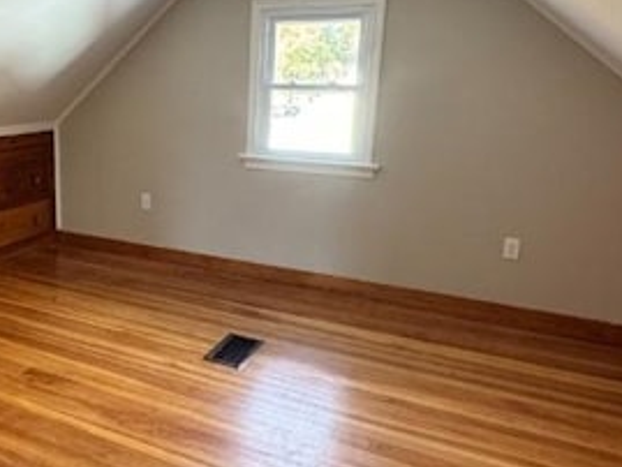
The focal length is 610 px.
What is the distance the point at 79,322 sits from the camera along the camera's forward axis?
298 cm

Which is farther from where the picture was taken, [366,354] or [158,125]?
[158,125]

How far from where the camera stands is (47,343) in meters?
2.71

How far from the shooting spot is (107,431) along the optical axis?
2.12 metres

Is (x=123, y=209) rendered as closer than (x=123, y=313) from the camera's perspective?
No

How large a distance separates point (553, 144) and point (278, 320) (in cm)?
158

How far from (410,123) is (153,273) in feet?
5.84

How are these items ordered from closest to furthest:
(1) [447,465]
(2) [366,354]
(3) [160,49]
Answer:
(1) [447,465] < (2) [366,354] < (3) [160,49]

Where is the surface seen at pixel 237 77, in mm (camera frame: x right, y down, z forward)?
(-477, -942, 3616)

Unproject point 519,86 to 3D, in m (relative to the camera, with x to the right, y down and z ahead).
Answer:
(0.95, -0.73, 3.27)

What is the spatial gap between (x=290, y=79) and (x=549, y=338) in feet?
6.22

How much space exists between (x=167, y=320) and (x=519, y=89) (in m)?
2.09

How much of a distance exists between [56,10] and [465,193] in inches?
90.0

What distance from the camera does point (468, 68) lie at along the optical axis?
3313 mm

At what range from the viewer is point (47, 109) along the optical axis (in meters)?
3.84

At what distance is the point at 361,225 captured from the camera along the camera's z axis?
3.63 metres

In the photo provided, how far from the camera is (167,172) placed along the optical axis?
391cm

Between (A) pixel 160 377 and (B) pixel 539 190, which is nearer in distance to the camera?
(A) pixel 160 377

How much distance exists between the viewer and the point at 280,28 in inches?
139

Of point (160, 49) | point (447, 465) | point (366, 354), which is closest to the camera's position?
point (447, 465)

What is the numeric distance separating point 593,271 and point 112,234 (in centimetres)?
284

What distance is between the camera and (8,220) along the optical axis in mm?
3824

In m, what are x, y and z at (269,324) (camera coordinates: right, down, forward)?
(-0.25, 0.47, 3.21)
